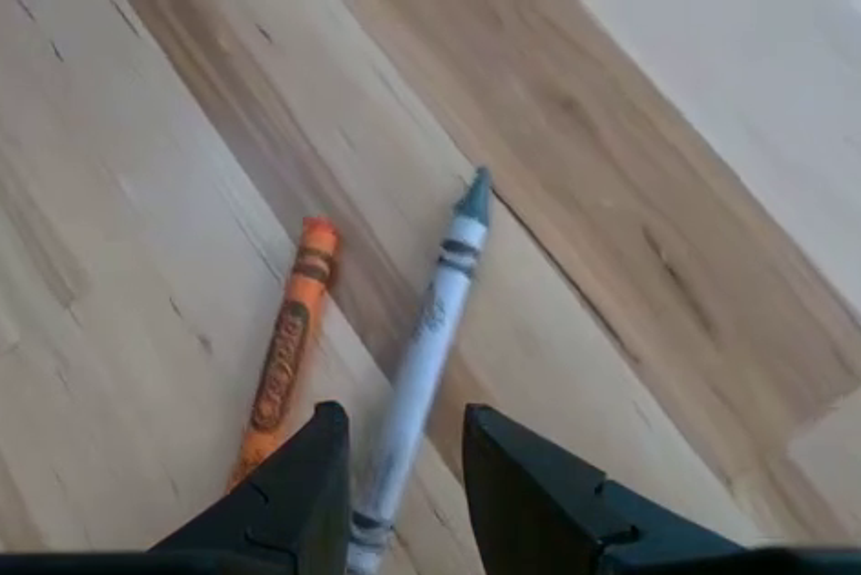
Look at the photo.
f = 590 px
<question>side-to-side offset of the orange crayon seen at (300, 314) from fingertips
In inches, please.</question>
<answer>left: 0.9 in</answer>
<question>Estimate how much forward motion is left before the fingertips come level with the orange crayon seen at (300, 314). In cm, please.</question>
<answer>about 2.6 cm</answer>
